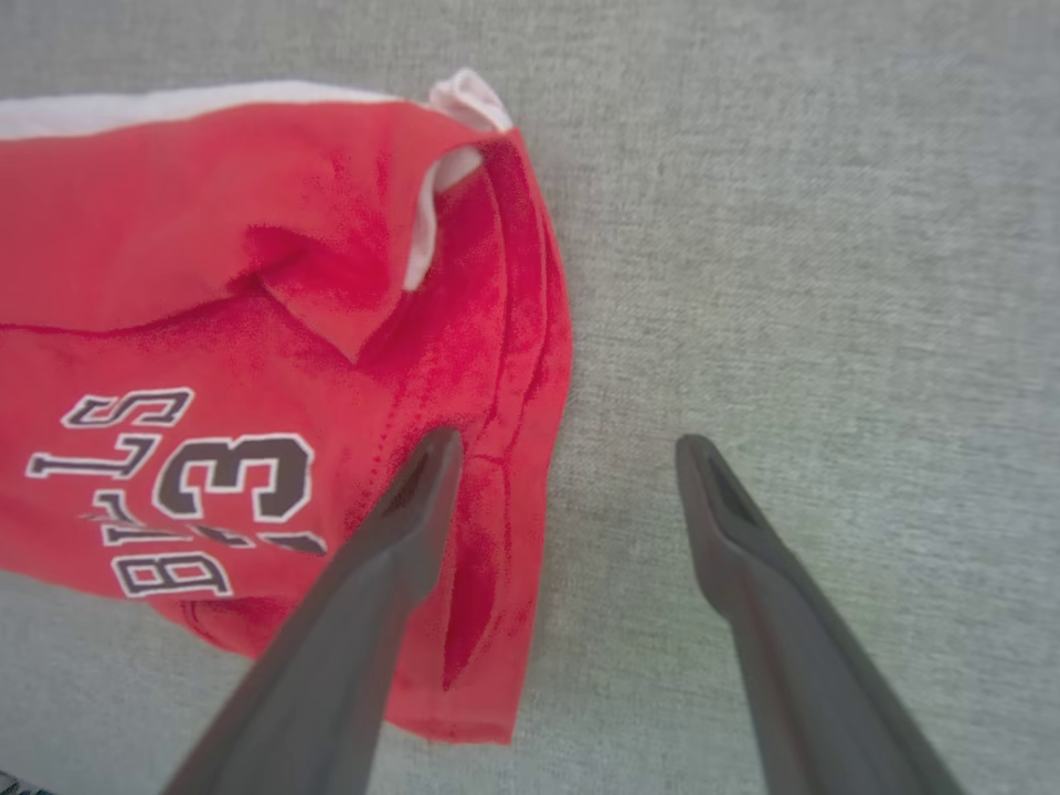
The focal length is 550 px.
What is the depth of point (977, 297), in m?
0.10
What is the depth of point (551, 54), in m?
0.11
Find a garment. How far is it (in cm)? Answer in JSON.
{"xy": [200, 285], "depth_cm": 11.0}
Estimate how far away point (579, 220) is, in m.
0.11
